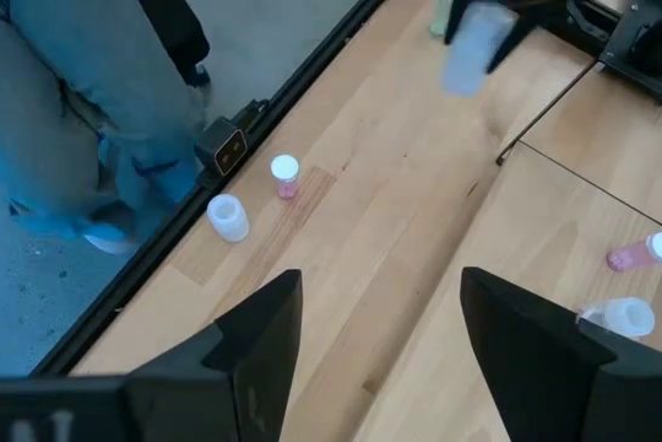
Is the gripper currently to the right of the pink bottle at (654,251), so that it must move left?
No.
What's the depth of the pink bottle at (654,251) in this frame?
35.5 cm.
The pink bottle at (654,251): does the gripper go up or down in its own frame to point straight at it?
Down.
